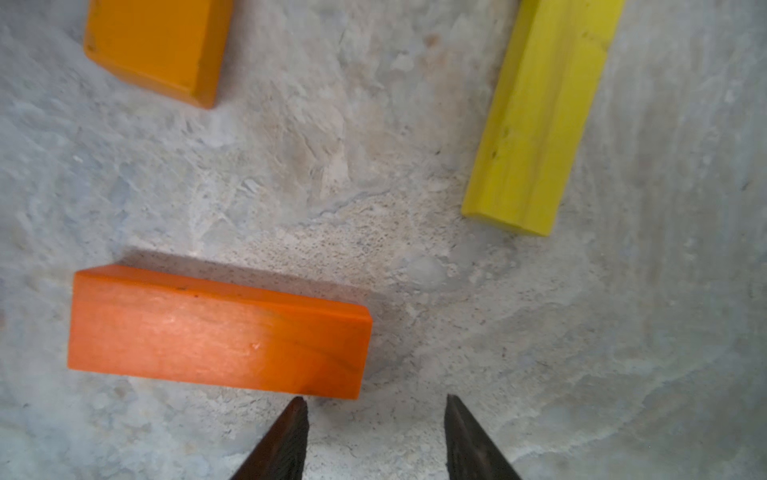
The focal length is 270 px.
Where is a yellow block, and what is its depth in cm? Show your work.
Pixel: (563, 32)
Edge pixels: (495, 92), (585, 121)
Span in the image = √((585 - 495)² + (121 - 92)²) = 95 px
True span ≈ 3.2 cm
Depth = focal length · true span / span in the image = 270 · 3.2 / 95 = 9.1 cm
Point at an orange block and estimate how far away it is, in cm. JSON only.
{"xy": [155, 325], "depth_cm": 8.2}
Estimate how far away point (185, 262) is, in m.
0.10
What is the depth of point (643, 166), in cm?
11.8
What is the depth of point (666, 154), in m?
0.12
